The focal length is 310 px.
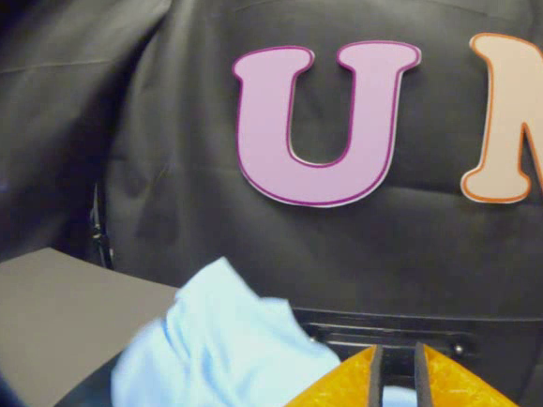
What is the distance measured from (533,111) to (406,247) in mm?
304

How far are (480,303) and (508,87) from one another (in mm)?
388

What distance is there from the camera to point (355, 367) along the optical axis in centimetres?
10.4

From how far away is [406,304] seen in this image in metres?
0.41

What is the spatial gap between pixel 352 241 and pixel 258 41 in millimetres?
411

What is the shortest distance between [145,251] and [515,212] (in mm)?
673

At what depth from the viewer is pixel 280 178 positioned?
45.8 centimetres

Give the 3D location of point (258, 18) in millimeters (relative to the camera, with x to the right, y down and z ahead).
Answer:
(-70, -373, 465)

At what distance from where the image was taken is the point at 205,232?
0.53 metres

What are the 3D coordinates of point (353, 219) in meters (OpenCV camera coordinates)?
(0.115, 0.027, 0.424)

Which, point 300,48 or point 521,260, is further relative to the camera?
point 300,48

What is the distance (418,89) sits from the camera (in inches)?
14.59

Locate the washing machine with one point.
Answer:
(457, 342)

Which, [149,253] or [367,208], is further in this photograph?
[149,253]

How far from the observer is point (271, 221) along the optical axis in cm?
47.5

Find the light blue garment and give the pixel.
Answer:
(218,370)

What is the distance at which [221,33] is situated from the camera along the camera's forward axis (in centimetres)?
49.4

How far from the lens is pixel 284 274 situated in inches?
18.85
